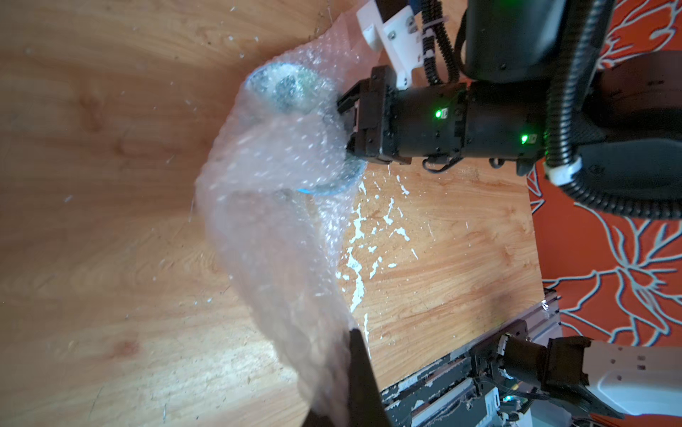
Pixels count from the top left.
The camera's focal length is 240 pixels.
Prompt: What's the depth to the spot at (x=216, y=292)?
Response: 0.214 m

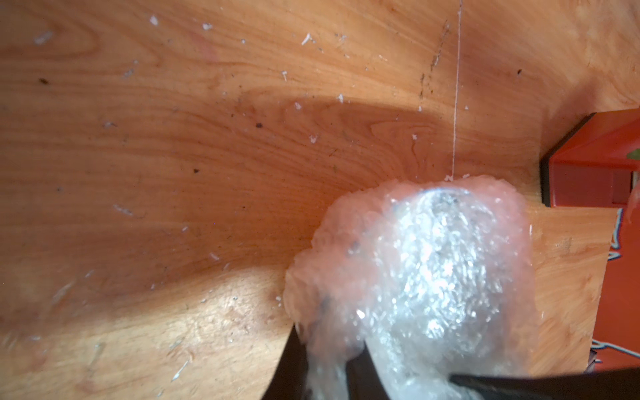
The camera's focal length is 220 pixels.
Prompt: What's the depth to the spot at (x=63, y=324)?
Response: 0.086 m

